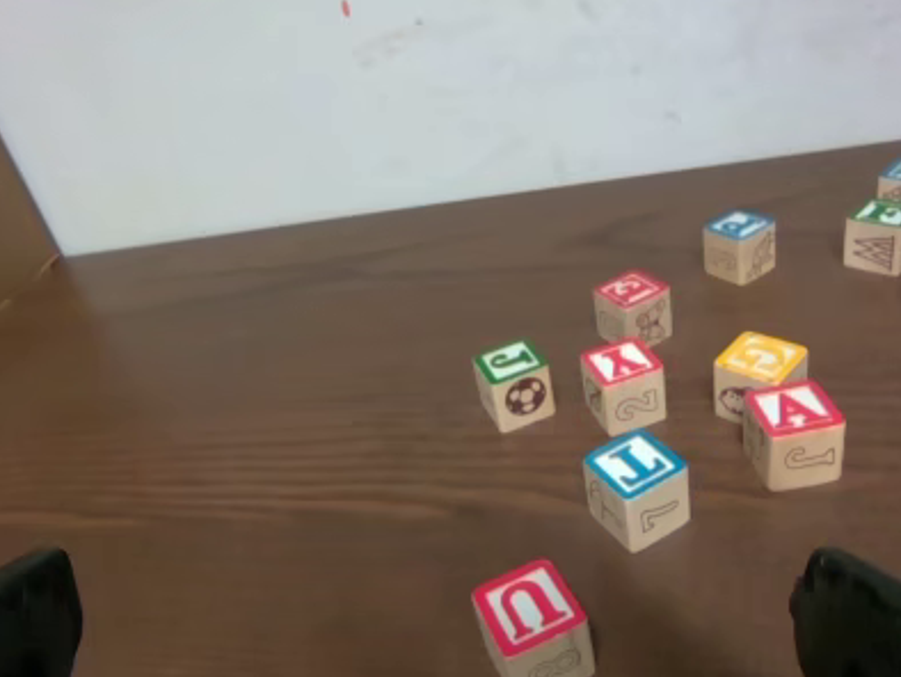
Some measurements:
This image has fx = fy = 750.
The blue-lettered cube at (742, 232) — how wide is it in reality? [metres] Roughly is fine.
0.04m
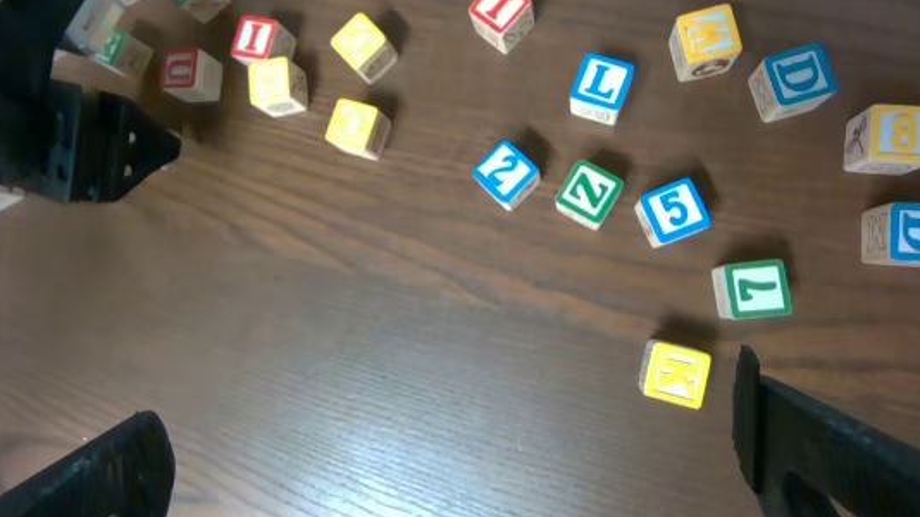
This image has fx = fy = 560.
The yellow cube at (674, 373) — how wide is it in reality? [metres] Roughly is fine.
0.03m
